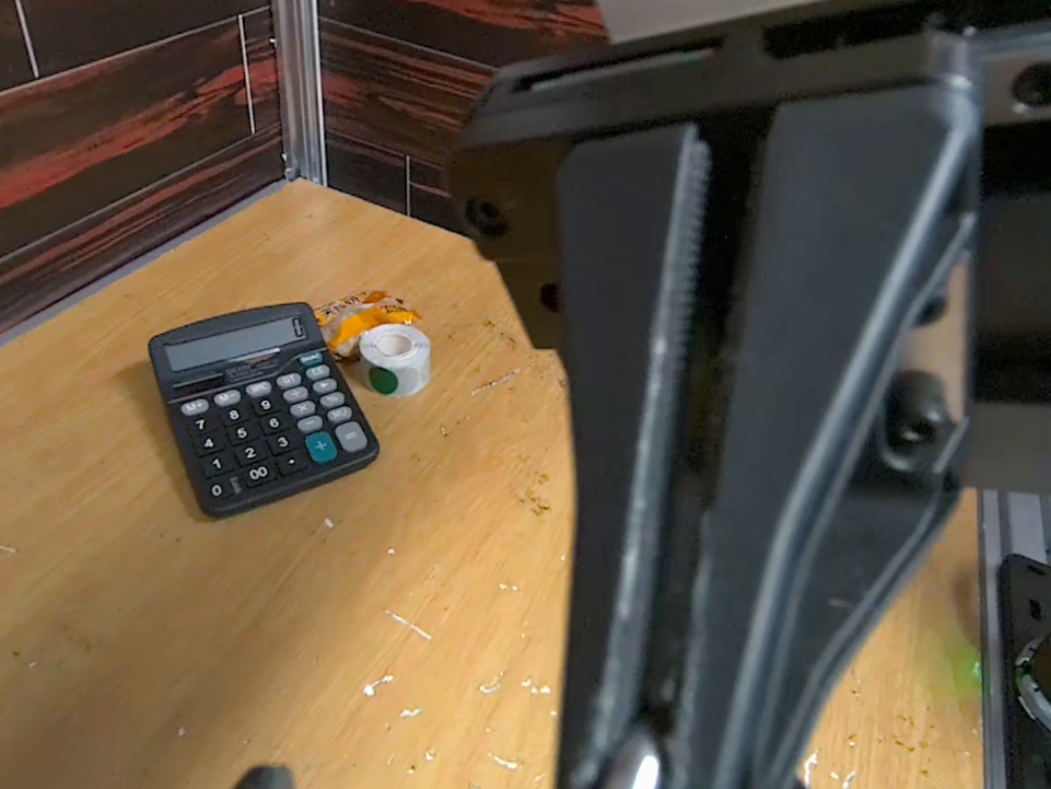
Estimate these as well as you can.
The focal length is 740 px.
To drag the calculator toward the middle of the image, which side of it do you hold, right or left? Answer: Right
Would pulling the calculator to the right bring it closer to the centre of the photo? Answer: Yes
